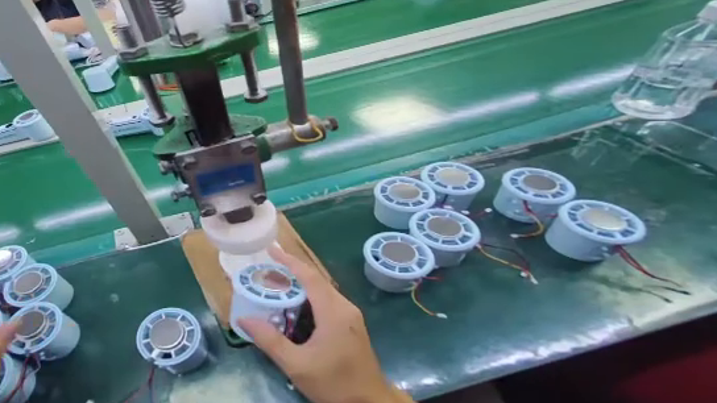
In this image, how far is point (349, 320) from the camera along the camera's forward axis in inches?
13.75

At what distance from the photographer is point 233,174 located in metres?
0.271

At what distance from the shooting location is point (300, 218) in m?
0.533

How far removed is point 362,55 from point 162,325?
68.7cm

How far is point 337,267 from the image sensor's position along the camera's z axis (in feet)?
1.609

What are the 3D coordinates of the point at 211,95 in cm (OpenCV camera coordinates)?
(-7.3, -7.2, 20.6)

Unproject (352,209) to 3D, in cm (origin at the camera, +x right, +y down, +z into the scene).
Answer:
(-0.9, 1.3, 55.1)

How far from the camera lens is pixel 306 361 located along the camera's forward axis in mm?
325

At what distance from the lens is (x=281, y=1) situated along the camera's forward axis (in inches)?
8.30

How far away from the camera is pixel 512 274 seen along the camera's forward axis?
0.521 meters

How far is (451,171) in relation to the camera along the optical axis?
0.534 meters

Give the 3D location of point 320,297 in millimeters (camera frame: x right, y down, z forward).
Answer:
(-31, 92, 345)

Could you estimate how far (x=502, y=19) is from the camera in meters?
0.914
